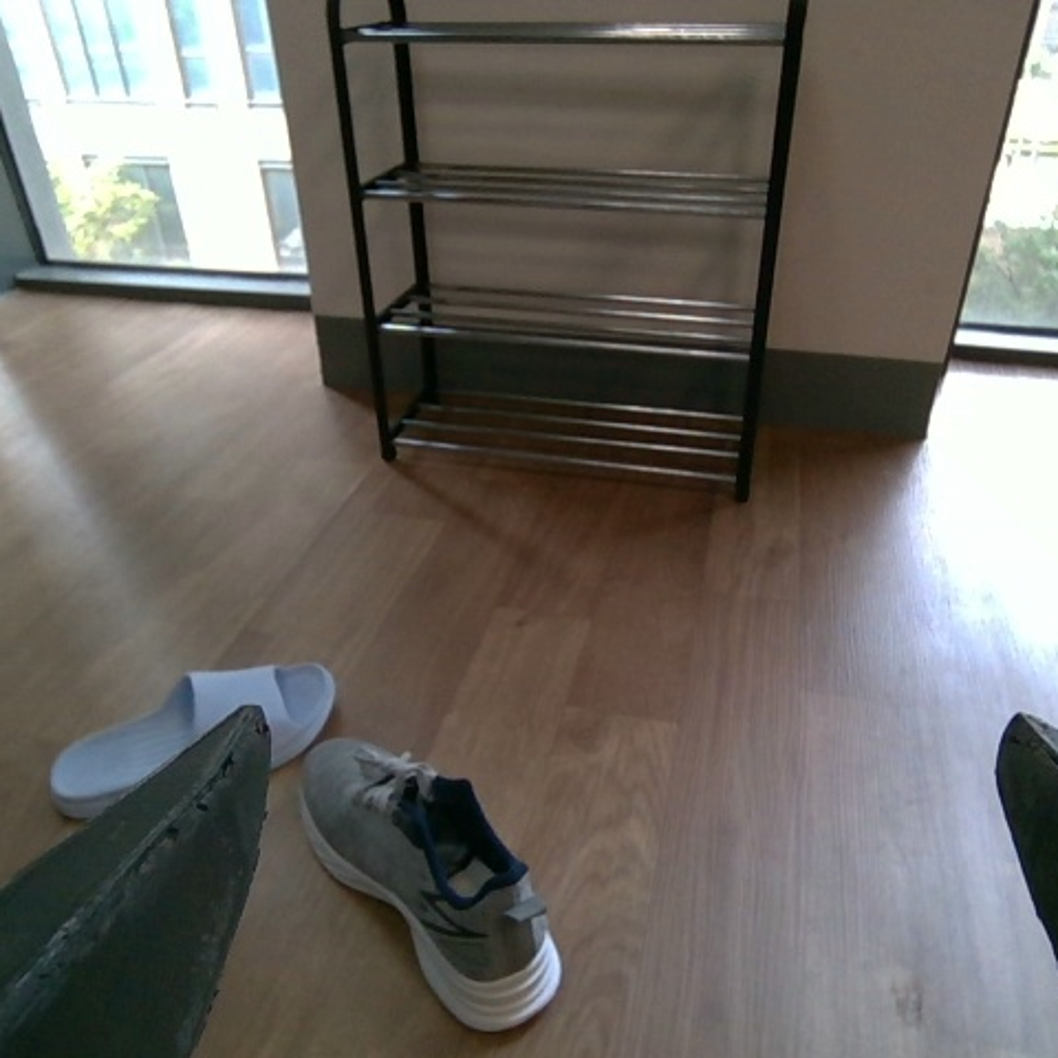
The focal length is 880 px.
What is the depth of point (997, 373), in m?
1.533
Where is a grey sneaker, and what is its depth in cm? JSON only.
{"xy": [402, 832], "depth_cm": 60.4}
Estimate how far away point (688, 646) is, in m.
0.905
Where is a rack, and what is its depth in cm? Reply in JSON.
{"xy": [633, 439], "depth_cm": 133.2}
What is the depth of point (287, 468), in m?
1.232
